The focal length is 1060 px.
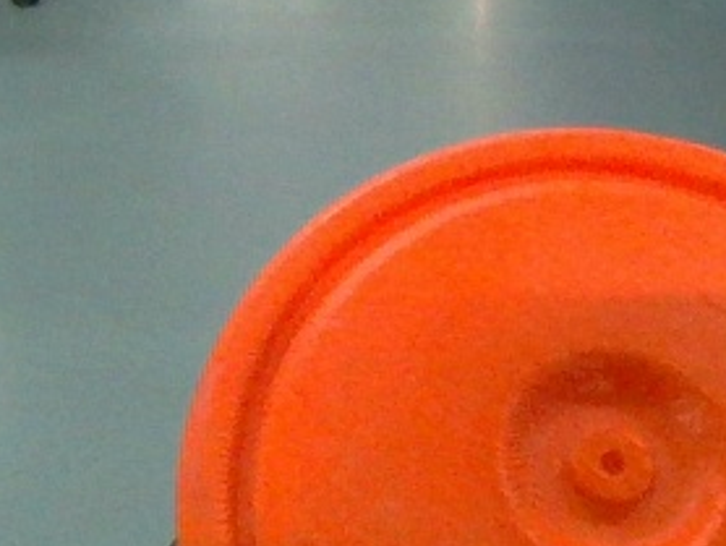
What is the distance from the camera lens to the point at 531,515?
0.206 ft

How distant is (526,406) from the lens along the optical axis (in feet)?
0.208

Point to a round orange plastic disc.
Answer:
(620, 500)

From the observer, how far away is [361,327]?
0.211 ft

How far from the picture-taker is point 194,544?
0.212 feet

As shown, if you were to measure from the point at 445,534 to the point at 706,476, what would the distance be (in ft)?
0.053

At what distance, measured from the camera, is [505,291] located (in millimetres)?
64

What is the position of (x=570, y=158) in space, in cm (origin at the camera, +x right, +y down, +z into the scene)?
(1.3, -0.7, 6.6)

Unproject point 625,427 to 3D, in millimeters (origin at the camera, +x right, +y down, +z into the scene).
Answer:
(16, 9, 63)

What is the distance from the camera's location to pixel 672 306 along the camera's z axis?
0.062m

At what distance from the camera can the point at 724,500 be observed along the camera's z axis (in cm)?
6.2

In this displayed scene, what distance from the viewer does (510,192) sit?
6.5 centimetres
